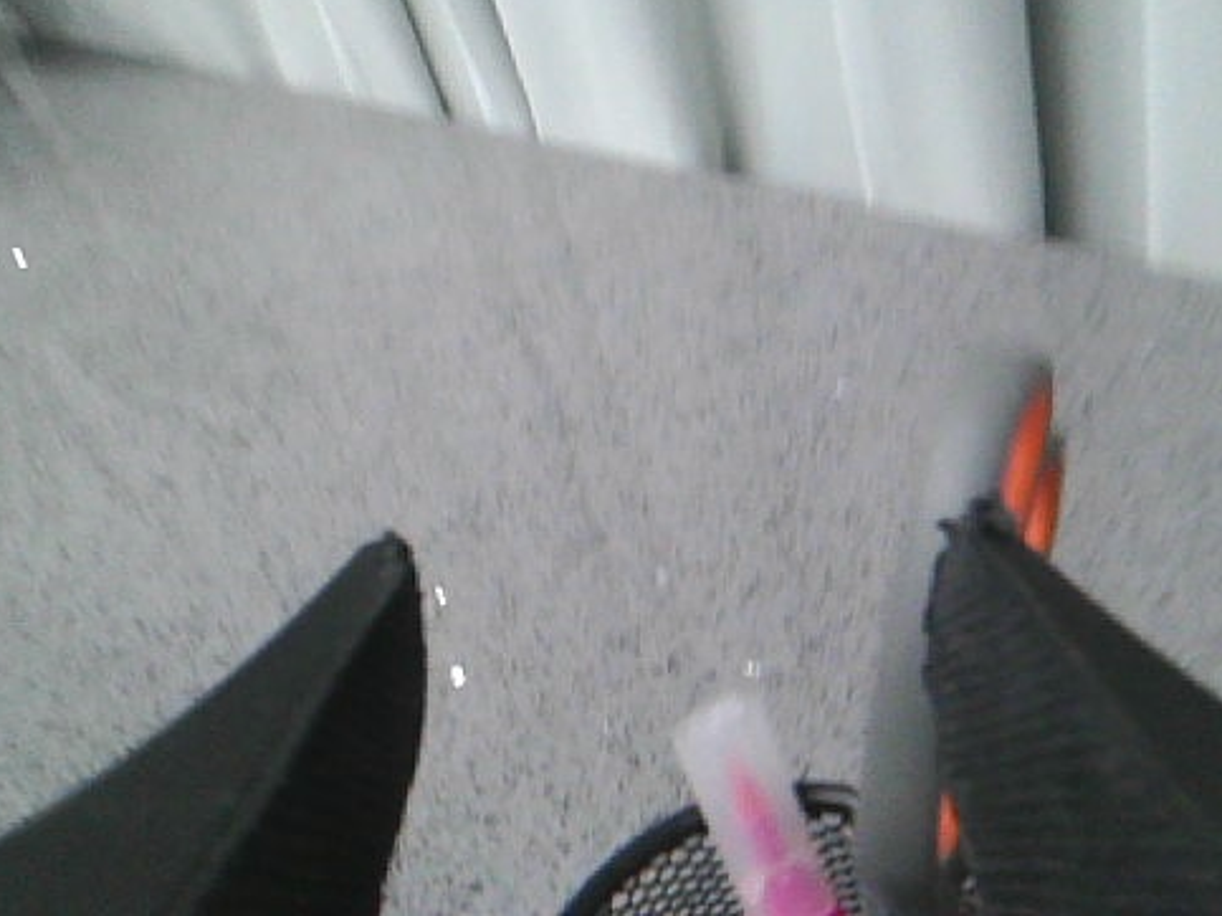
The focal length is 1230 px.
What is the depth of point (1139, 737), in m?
0.075
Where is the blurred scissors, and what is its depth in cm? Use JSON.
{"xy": [1030, 461], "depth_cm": 16.4}
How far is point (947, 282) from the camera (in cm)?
47.9
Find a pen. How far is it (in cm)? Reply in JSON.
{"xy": [742, 775], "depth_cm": 20.4}
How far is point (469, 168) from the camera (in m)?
0.639
